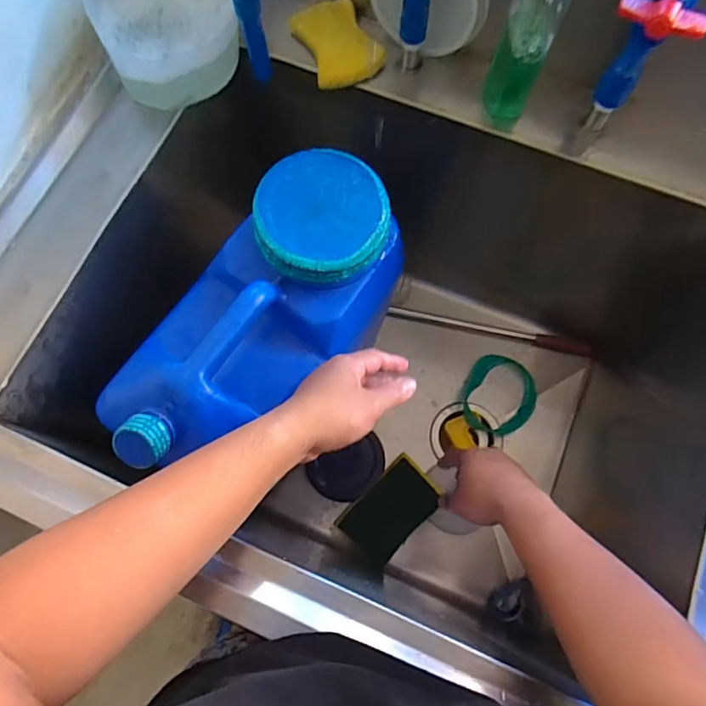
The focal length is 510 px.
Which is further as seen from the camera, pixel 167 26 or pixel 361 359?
pixel 167 26

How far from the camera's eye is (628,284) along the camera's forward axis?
0.839 metres

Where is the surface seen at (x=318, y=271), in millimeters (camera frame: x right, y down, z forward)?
(-30, -70, 440)

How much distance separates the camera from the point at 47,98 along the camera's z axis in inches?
20.25

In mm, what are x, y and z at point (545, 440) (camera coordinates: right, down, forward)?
(308, 140, 814)

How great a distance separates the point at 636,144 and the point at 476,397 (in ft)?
1.370

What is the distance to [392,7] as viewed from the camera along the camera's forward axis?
534 millimetres

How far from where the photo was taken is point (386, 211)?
455 mm

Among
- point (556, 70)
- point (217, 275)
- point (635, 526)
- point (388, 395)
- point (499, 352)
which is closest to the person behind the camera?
point (388, 395)

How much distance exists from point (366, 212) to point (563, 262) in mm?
622

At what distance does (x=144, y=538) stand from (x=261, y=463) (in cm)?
8.5

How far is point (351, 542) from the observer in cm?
76.1

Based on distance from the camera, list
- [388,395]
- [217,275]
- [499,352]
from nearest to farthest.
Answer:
[388,395] → [217,275] → [499,352]

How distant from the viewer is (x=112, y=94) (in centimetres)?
54.6

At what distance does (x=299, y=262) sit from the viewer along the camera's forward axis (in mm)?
437

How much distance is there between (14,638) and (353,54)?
551mm

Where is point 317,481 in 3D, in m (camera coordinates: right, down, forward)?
(-0.055, 0.197, 0.778)

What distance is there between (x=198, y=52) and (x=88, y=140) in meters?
0.144

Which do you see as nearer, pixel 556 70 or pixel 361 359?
pixel 361 359

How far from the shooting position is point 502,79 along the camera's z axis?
499 mm

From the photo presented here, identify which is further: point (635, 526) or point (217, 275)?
point (635, 526)

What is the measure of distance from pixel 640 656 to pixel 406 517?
18.14 inches

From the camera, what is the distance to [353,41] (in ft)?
1.721
